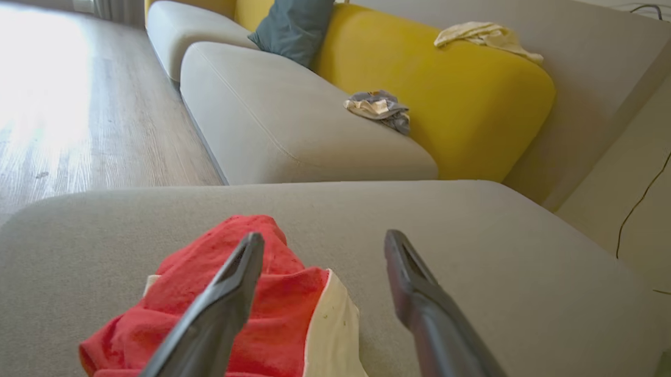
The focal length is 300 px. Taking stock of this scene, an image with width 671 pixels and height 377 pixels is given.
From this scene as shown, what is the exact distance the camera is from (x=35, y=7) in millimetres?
2196

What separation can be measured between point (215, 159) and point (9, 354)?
89.0cm

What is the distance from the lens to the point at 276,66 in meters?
1.17

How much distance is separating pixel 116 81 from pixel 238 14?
1.15m

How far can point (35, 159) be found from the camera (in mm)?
852

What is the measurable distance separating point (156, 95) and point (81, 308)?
1539 mm

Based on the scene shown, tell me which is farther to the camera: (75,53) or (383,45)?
(75,53)

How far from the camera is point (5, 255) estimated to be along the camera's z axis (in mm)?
269

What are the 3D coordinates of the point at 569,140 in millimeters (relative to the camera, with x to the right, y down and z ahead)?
(749, -154, 993)

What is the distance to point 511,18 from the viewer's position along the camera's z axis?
1.08 meters

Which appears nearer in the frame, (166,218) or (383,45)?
(166,218)

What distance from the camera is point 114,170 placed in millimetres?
928

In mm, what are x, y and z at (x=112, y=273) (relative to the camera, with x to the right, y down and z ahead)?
(-210, 81, 271)

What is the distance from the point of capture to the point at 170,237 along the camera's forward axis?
324 mm

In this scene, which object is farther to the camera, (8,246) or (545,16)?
(545,16)

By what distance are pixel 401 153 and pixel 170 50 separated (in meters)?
1.29

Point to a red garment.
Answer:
(285, 313)

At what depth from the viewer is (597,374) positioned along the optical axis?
0.35 meters
